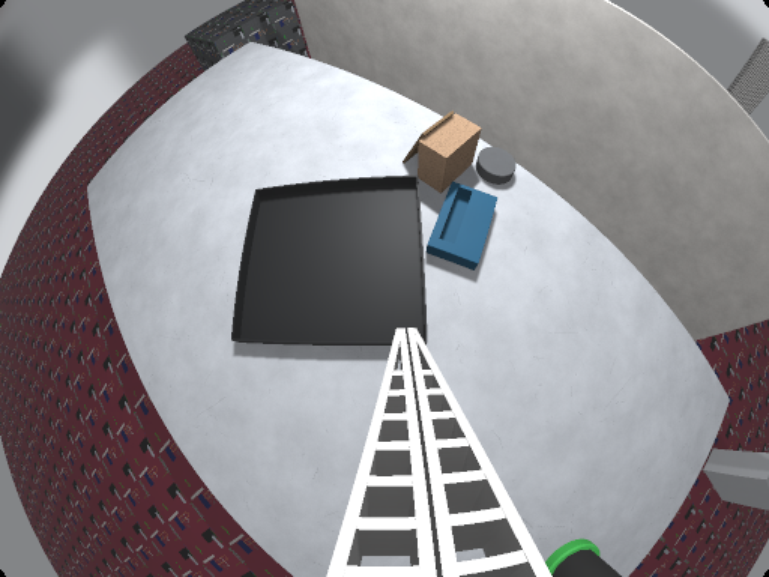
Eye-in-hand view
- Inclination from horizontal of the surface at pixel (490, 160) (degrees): 1
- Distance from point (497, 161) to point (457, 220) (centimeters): 11.8
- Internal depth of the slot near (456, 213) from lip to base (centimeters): 1.8
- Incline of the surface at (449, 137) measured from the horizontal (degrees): 0
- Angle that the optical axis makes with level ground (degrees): 73
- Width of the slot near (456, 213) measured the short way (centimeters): 2.0
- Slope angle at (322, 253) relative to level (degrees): 0
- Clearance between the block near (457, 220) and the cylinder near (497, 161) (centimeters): 3.9
